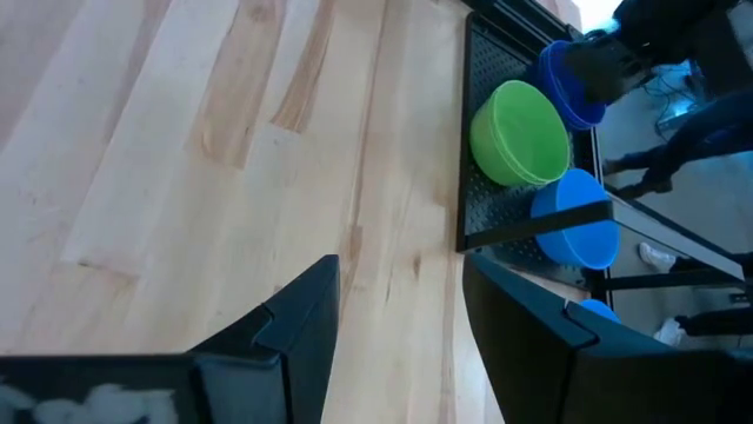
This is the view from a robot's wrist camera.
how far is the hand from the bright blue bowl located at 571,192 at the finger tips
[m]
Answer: 0.443
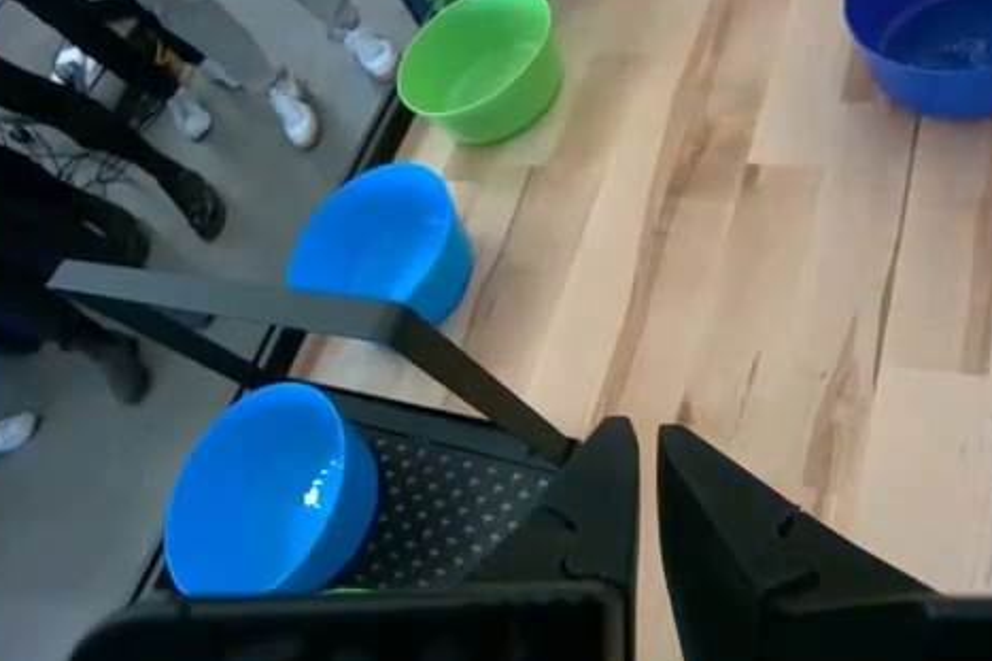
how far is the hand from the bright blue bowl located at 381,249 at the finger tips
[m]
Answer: 0.399
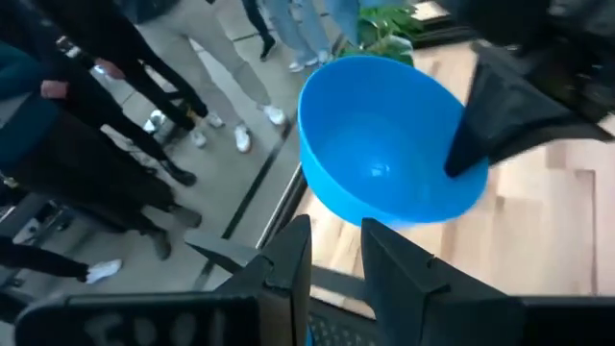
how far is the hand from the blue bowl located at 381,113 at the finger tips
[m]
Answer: 0.146
